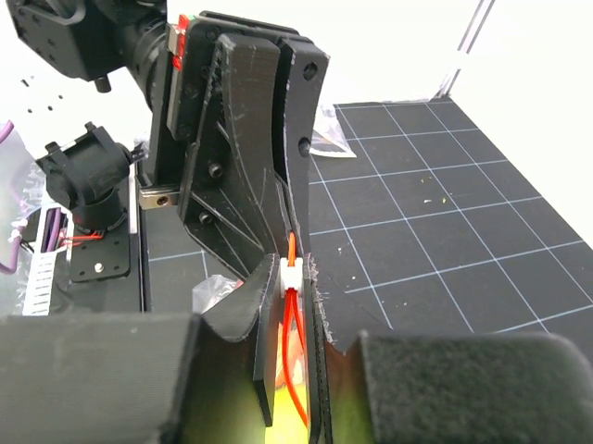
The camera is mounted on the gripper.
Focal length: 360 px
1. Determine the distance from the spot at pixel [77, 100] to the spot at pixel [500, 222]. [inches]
25 inches
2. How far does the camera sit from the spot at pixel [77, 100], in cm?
39 centimeters
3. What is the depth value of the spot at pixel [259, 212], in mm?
154 millimeters
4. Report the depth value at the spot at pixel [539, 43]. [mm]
661 millimeters
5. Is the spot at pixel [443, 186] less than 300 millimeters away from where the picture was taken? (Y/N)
N
